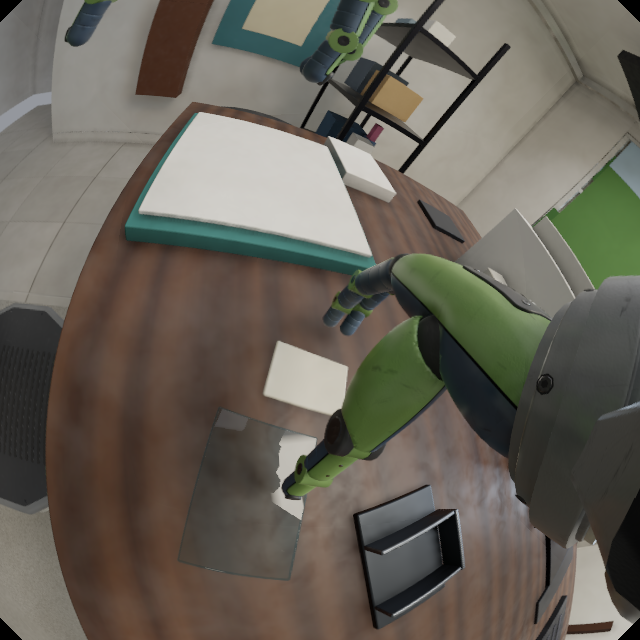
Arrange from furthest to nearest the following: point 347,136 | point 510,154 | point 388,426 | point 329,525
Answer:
point 510,154 > point 347,136 > point 329,525 > point 388,426

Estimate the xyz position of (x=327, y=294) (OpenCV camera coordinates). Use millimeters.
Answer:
(8, -27, 278)

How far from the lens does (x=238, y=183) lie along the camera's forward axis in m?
0.26

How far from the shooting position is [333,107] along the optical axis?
1.49m

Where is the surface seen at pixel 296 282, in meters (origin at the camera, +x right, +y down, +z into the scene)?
(-0.024, -0.038, 0.266)

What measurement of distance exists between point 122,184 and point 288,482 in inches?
70.41

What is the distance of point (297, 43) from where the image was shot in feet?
3.25

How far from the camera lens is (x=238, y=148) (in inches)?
12.07

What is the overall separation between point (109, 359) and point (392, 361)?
18.9cm

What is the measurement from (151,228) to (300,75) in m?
1.88

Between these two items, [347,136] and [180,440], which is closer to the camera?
[180,440]

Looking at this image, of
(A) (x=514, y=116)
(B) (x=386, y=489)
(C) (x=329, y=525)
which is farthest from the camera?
(A) (x=514, y=116)

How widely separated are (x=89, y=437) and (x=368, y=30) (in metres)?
0.29

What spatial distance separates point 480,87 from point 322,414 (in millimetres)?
2595

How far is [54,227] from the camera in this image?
80.2 centimetres

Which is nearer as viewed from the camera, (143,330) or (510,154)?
(143,330)

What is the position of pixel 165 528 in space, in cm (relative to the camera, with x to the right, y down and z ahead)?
(-10.0, 13.5, 11.1)

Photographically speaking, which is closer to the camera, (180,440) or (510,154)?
(180,440)

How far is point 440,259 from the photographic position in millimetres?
98

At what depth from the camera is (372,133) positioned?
1.16 metres

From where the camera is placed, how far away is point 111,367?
146 mm

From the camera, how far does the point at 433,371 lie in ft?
0.25

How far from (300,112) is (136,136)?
1263 mm
